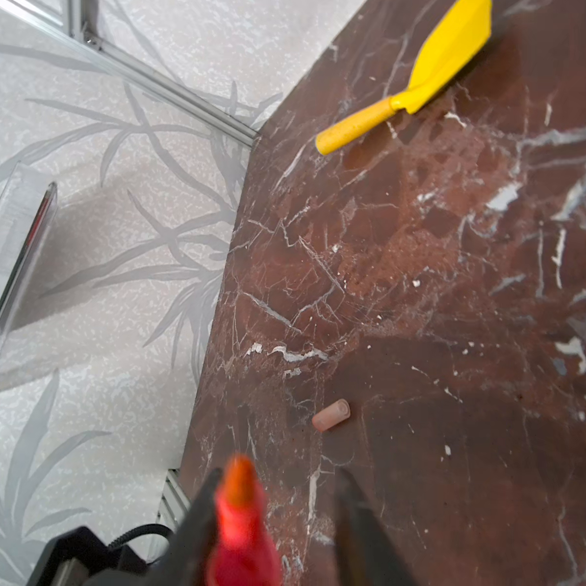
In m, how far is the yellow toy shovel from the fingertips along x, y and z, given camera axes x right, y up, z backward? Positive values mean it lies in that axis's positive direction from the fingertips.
(0.154, 0.250, -0.176)
